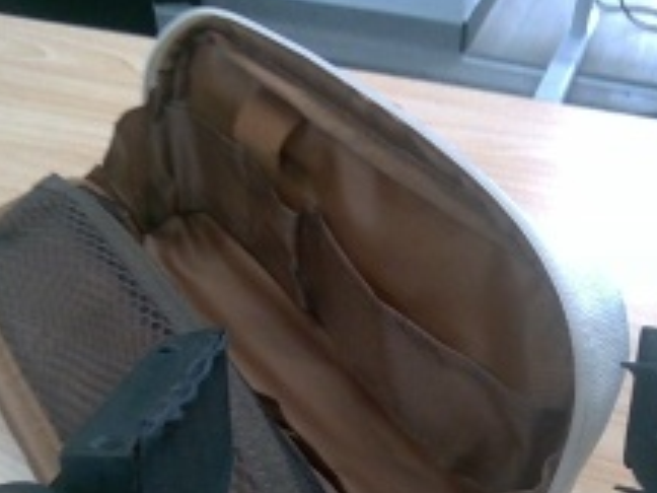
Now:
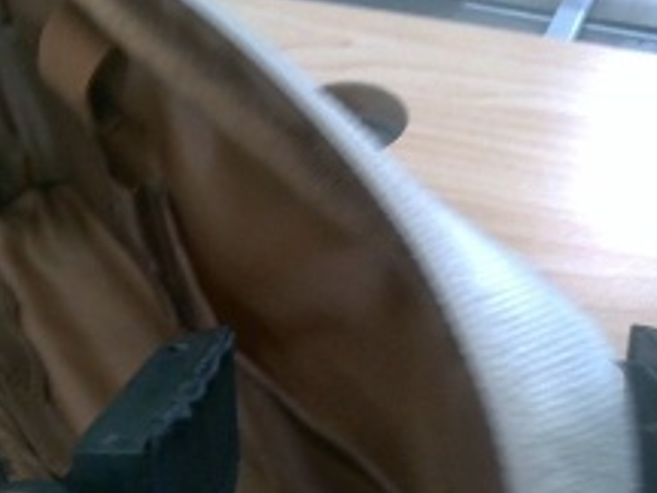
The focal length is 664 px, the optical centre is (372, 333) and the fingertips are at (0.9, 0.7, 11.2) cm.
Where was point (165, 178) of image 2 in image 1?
[321, 203]
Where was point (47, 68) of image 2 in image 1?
[243, 131]
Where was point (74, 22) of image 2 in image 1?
[269, 102]
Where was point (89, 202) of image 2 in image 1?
[223, 224]
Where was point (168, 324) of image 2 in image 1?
[293, 309]
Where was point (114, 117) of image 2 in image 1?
[288, 163]
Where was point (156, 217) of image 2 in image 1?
[308, 231]
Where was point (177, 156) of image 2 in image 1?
[340, 190]
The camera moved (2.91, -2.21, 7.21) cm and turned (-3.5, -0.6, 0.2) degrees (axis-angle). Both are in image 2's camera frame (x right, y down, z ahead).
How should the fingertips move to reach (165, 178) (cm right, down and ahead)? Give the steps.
In image 1: (321, 203)
Lens distortion: small
With the camera's turn undone = (321, 203) rotated by (3.5, 0.6, -0.2) degrees = (327, 161)
Parallax in x = 327 − 165 = 162 px
Pixels from centre = 327 − 372 = -45 px
Depth = (focal length × move right − pixels from centre × move ahead) / parallax = (664 × 2.91 − (-45) × 7.21) / 162 = (1932.24 − (-324.45)) / 162 = 2256.69 / 162 = 13.9 cm
Right of the camera = (x − centre x) × depth / focal length = (165 − 372) × 13.9 / 664 = -4.3 cm
Down from the camera = (y − centre y) × depth / focal length = (178 − 333) × 13.9 / 664 = -3.2 cm
Offset = (right, down, depth) − fingertips = (-4.3, -3.2, 13.9) − (0.9, 0.7, 11.2) = (-5.2, -3.9, 2.7) cm
Between the fingers? no
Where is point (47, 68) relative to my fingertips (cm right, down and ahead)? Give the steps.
In image 1: (243, 131)
Lens distortion: small
With the camera's turn undone = (243, 131) rotated by (3.5, 0.6, -0.2) degrees = (247, 87)
Parallax in x = 247 − 47 = 200 px
Pixels from centre = 247 − 372 = -125 px
Depth = (focal length × move right − pixels from centre × move ahead) / parallax = (664 × 2.91 − (-125) × 7.21) / 200 = (1932.24 − (-901.25)) / 200 = 2833.49 / 200 = 14.2 cm
Right of the camera = (x − centre x) × depth / focal length = (47 − 372) × 14.2 / 664 = -7.0 cm
Down from the camera = (y − centre y) × depth / focal length = (68 − 333) × 14.2 / 664 = -5.7 cm
Offset = (right, down, depth) − fingertips = (-7.0, -5.7, 14.2) − (0.9, 0.7, 11.2) = (-7.9, -6.4, 3.0) cm
Between the fingers? no
